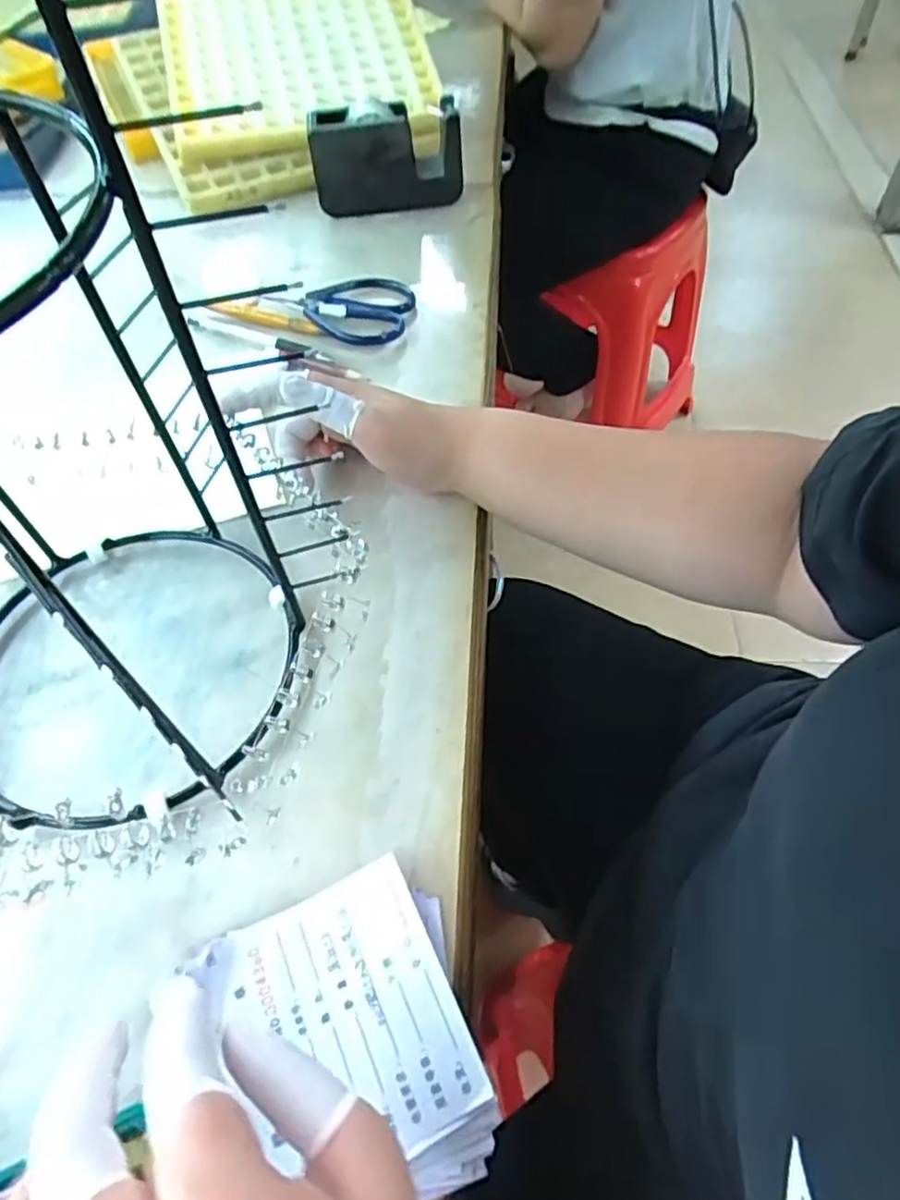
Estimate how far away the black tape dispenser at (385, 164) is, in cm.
62.4
